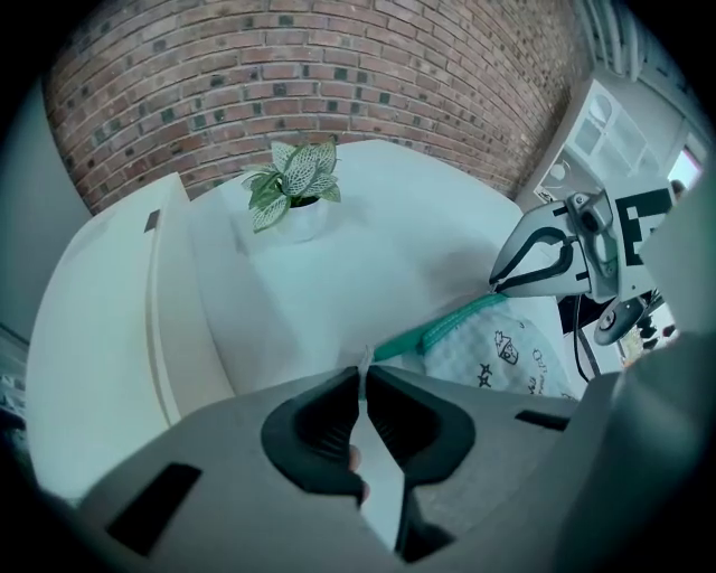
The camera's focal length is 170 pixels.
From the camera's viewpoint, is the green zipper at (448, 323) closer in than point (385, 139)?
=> Yes
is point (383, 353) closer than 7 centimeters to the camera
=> No
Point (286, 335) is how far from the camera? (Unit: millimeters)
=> 116
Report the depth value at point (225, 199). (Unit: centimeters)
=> 20.4
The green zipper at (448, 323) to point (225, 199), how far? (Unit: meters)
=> 0.326
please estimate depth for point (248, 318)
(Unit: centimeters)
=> 11.8
